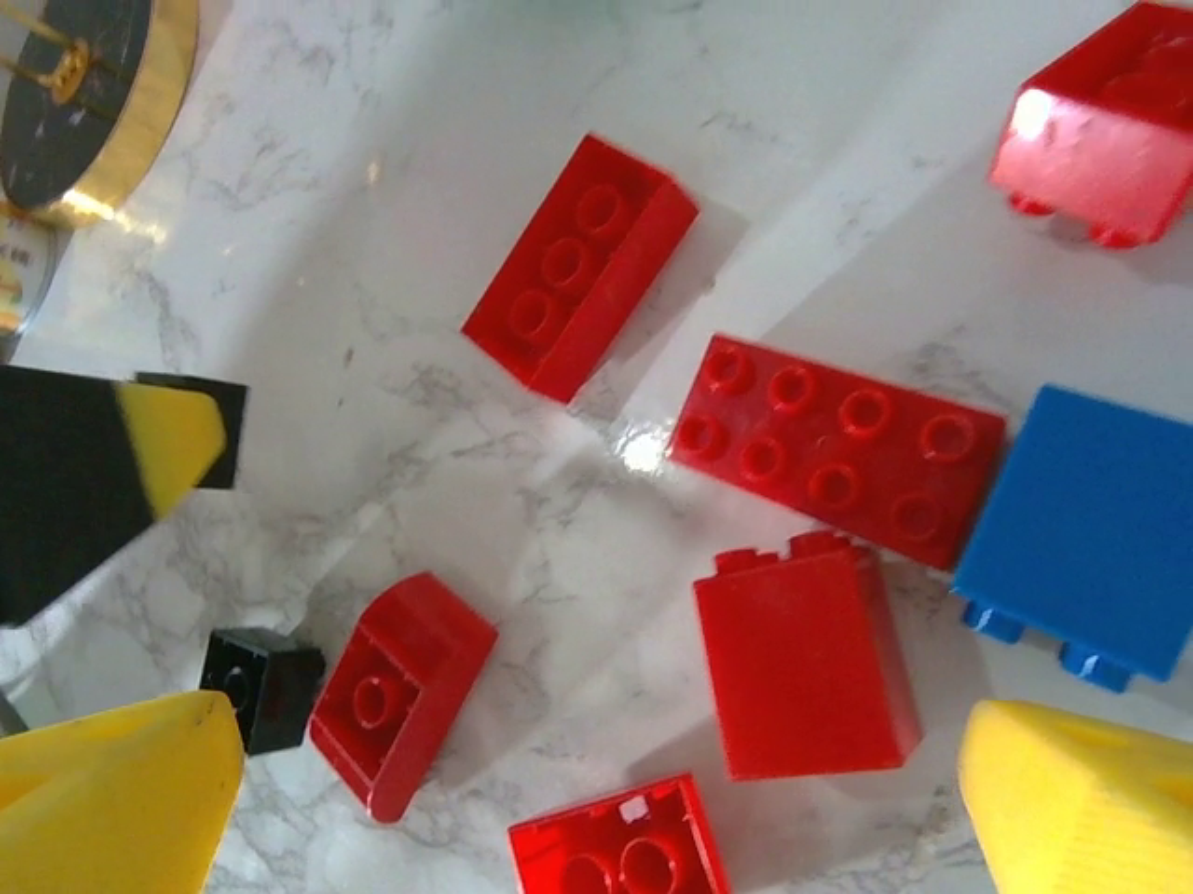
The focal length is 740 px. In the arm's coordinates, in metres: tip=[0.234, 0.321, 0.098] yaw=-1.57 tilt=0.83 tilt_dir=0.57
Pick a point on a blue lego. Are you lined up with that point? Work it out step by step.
Blue lego: at (1078, 554)
Where the gripper would land, going straight down: (744, 704)
Offset right in the picture ≈ 0.057 m
Offset up in the picture ≈ 0.025 m
Picture right, in the arm's axes = (cos(yaw), sin(yaw)) = (cos(-1.57), sin(-1.57)) = (0.001, -1.000)
Picture up, in the arm's axes = (-sin(yaw), cos(yaw)) = (1.000, 0.001)
Move = offset right × picture right + offset up × picture up = 0.057 × (0.001, -1.000) + 0.025 × (1.000, 0.001) = (0.025, -0.057) m
Target = tip + move = (0.234, 0.321) + (0.025, -0.057) = (0.259, 0.264) m
Length of the move = √(0.025² + (-0.057)²) = 0.062 m
Lined up (within 0.02 m)? 0.062 ≥ 0.02, so no
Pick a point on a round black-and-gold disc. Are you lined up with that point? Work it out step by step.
Round black-and-gold disc: at (77, 157)
Where the gripper would land, going straight down: (744, 704)
Offset right in the picture ≈ -0.330 m
Offset up in the picture ≈ 0.239 m
Picture right, in the arm's axes = (cos(yaw), sin(yaw)) = (cos(-1.57), sin(-1.57)) = (0.001, -1.000)
Picture up, in the arm's axes = (-sin(yaw), cos(yaw)) = (1.000, 0.001)
Move = offset right × picture right + offset up × picture up = -0.330 × (0.001, -1.000) + 0.239 × (1.000, 0.001) = (0.239, 0.330) m
Target = tip + move = (0.234, 0.321) + (0.239, 0.330) = (0.473, 0.651) m
Length of the move = √(0.239² + 0.330²) = 0.407 m
Lined up (within 0.02 m)? 0.407 ≥ 0.02, so no
